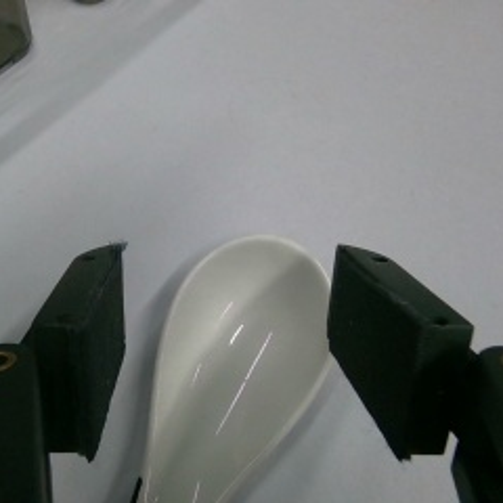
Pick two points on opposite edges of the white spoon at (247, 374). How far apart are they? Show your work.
Physical span ≈ 4.5 cm
Edge pixels: (155, 363), (319, 383)
Span in the image = √((319 - 155)² + (383 - 363)²) = 165 px
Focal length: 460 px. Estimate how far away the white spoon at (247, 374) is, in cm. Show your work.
Depth = focal length · physical span / span in the image = 460 · 4.5 / 165 = 12.5 cm
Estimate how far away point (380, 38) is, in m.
0.20
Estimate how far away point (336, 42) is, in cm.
19.8
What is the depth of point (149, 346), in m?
0.12
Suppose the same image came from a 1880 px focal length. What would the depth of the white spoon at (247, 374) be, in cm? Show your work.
Depth = focal length · physical span / span in the image = 1880 · 4.5 / 165 = 51.3 cm
